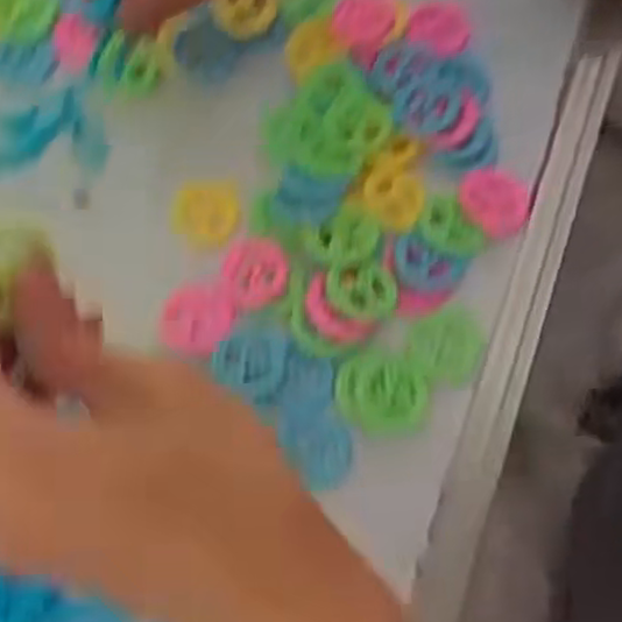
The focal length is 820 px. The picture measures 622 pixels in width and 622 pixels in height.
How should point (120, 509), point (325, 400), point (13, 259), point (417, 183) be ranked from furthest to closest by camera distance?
1. point (417, 183)
2. point (325, 400)
3. point (13, 259)
4. point (120, 509)

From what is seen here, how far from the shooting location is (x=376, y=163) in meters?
0.359

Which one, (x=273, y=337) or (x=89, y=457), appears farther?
(x=273, y=337)

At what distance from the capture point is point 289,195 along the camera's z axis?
0.345m

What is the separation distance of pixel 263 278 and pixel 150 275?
4.8cm

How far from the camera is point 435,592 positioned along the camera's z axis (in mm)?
321

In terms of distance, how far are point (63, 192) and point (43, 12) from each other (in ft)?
0.312

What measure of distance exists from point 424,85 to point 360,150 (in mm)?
55

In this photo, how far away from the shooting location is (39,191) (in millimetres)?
358

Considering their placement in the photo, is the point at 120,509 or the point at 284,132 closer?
the point at 120,509

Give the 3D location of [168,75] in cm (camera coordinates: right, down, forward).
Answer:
(-6.7, -11.1, 37.9)

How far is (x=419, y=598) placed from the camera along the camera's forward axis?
319 mm

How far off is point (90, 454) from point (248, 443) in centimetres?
3.9

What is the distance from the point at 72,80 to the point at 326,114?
4.83 inches

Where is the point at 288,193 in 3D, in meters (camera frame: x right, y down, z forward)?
(-0.010, -0.049, 0.345)

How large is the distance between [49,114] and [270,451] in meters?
0.237

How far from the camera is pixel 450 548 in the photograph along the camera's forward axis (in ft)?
1.080

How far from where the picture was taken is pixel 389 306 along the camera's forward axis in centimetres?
33.6

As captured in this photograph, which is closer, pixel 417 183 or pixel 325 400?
pixel 325 400

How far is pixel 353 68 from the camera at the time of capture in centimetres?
37.3

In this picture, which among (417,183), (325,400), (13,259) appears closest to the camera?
(13,259)

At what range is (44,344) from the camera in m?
0.211

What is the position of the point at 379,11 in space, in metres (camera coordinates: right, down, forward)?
(0.031, -0.138, 0.376)
